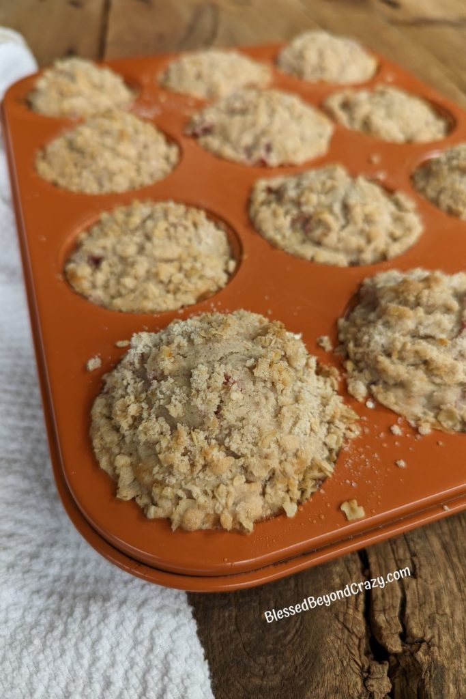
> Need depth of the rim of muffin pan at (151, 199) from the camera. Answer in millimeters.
365 mm
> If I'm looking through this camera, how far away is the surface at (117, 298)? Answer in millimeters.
323 mm
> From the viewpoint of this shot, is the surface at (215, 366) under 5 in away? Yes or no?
no
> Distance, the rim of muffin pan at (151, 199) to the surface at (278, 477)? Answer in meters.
0.147 m
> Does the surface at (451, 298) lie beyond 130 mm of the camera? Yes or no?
yes
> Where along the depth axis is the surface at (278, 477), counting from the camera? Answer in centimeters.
26.4 cm
